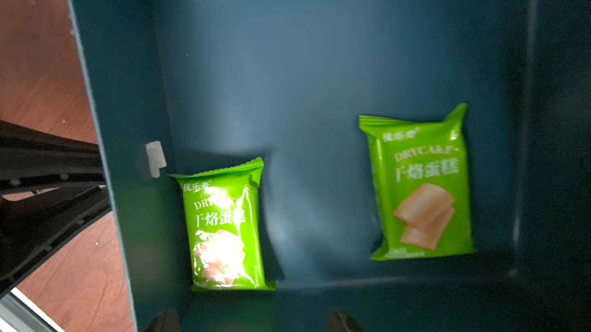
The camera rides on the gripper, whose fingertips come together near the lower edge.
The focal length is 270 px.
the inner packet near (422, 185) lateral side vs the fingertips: right
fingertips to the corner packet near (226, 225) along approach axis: 85 mm
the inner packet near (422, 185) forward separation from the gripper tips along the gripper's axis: 85 mm
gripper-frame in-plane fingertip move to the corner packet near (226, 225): left 21 mm; down 20 mm
